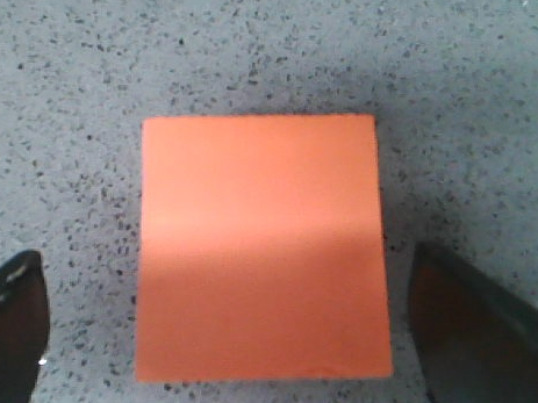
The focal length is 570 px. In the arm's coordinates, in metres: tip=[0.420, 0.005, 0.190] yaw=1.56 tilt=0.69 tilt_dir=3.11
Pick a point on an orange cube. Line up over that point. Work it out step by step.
Orange cube: at (262, 244)
Where the gripper would land: (239, 295)
Error right in the image ≈ 0.006 m
Error up in the image ≈ 0.011 m
Image right, in the arm's axes = (cos(yaw), sin(yaw)) = (cos(1.56), sin(1.56)) = (0.011, 1.000)
Image up, in the arm's axes = (-sin(yaw), cos(yaw)) = (-1.000, 0.011)
Move = error right · image right + error up · image up = 0.006 · (0.011, 1.000) + 0.011 · (-1.000, 0.011) = (-0.011, 0.006) m
Target = tip + move = (0.420, 0.005) + (-0.011, 0.006) = (0.409, 0.011) m
Length of the move = √((-0.011)² + 0.006²) = 0.013 m
Lined up before moving (within 0.02 m)? 0.013 < 0.02, so yes
